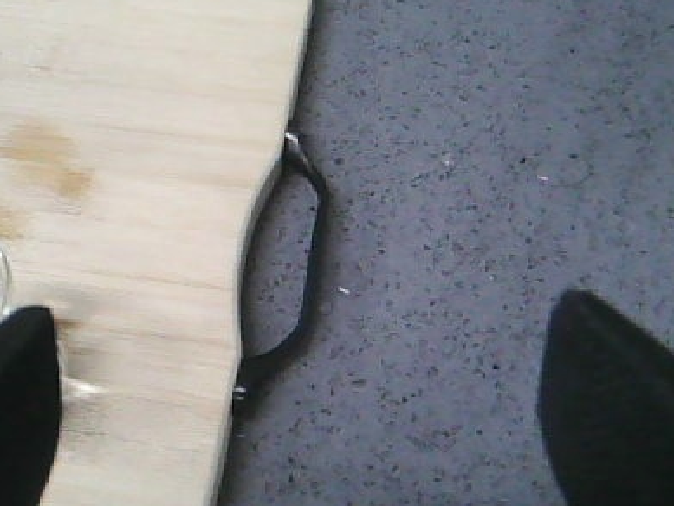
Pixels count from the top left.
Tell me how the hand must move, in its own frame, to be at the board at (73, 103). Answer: left 9.0 centimeters, then down 3.7 centimeters, then forward 21.9 centimeters
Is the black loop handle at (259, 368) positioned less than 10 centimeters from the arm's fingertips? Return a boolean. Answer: false
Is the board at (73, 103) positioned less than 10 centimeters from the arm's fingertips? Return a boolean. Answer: false
